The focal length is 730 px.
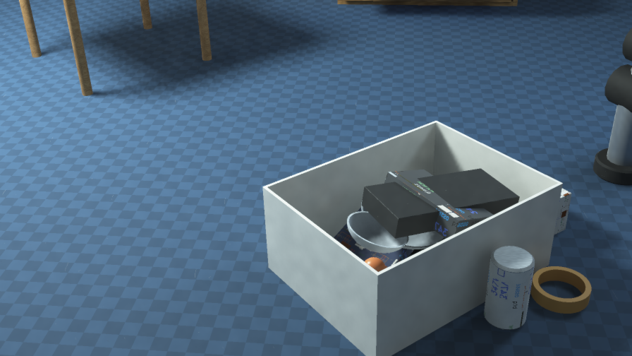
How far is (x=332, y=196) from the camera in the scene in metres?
1.33

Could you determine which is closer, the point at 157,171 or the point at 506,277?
the point at 506,277

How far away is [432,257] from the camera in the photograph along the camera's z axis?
1.08 meters

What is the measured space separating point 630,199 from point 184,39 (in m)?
1.45

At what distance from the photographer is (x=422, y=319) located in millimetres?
1130

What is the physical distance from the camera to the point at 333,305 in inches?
45.42

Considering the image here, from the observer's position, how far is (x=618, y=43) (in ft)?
7.29

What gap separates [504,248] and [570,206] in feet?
1.27

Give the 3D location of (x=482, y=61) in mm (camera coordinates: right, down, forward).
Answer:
(486, -340, 2129)

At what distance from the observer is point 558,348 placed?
1123 millimetres

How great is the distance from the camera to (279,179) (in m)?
1.58

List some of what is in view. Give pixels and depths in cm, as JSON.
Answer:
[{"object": "can", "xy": [508, 287], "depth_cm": 111.4}, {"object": "bowl", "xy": [373, 234], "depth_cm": 118.7}, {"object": "box", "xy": [423, 216], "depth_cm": 113.9}]

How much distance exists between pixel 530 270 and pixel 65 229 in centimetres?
88.1

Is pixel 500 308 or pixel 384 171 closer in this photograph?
pixel 500 308

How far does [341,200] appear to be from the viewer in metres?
1.35

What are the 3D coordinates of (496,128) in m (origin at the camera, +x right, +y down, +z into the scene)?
(0.434, -0.118, 1.759)

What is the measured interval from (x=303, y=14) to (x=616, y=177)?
4.406ft

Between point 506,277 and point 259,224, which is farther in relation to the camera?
point 259,224
